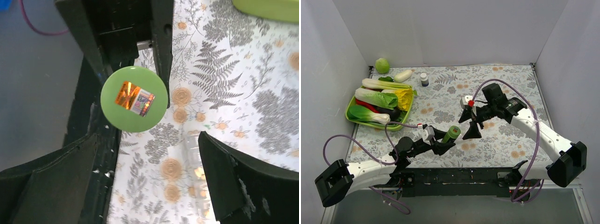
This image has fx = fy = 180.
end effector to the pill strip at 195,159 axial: 7.4 cm
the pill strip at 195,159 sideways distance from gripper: right: 8.7 cm
